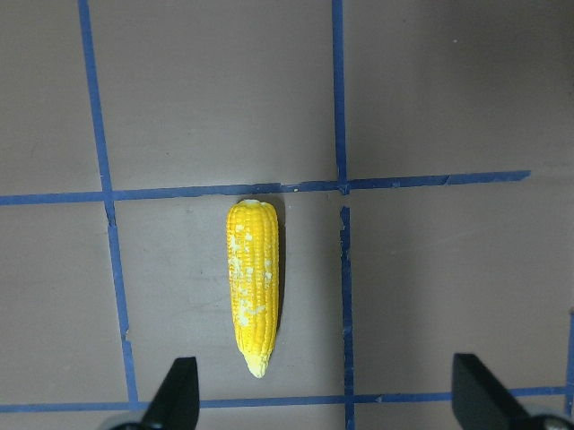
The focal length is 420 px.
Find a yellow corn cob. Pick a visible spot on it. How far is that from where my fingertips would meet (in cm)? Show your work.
Where the fingertips would meet: pixel (321, 365), depth ~ 16.0 cm
Yellow corn cob: pixel (252, 219), depth ~ 37.8 cm
Forward = object depth - fingertip depth = 37.8 - 16.0 = 21.8 cm
Right of the fingertips ~ -4.6 cm
Down from the fingertips ~ -5.4 cm
Straight-line distance = sqrt(forward**2 + right**2 + down**2) = sqrt(21.8**2 + (-4.6)**2 + (-5.4)**2) = 22.9 cm
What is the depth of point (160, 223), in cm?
42.8
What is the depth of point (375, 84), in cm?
39.8
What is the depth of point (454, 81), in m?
0.396
